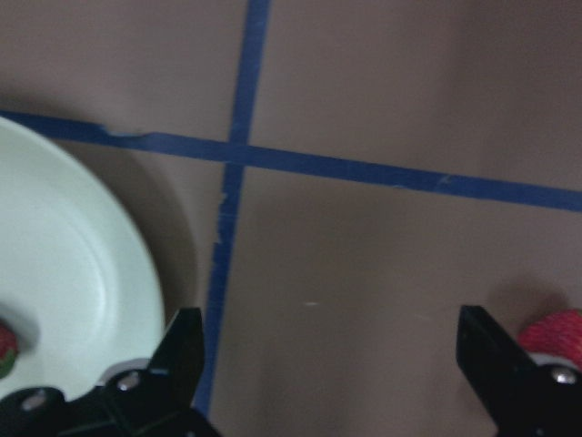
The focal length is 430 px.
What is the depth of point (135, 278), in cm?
20.4
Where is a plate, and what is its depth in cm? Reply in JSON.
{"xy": [82, 305], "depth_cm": 21.8}
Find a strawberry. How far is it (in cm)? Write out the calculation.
Location: (9, 346)
Endpoints: (9, 329), (9, 372)
Size in the image = 372 - 329 = 43 px
True size: about 2.3 cm
Depth = focal length * true size / size in the image = 430 * 2.3 / 43 = 23.0 cm
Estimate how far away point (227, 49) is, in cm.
18.6
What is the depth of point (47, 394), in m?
0.095
